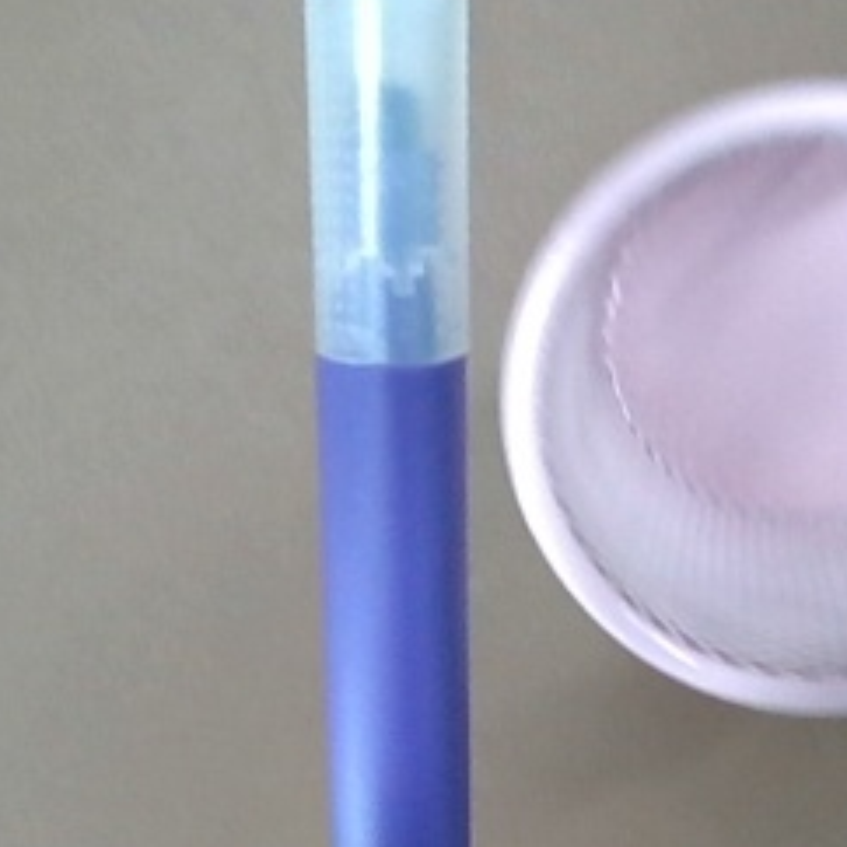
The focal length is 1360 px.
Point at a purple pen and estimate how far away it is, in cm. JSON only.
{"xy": [390, 239], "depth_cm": 13.3}
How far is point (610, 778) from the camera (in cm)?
31.6
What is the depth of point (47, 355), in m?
0.32
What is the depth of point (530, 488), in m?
0.20
